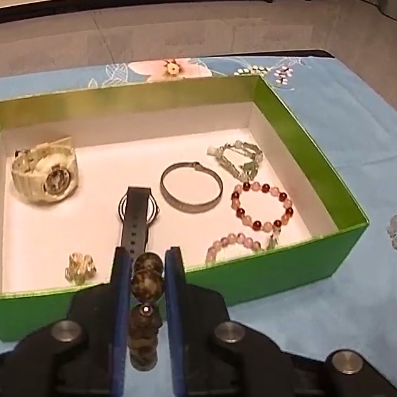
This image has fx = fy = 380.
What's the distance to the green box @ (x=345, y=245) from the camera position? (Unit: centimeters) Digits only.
24.9

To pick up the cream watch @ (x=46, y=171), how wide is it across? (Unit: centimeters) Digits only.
6.1

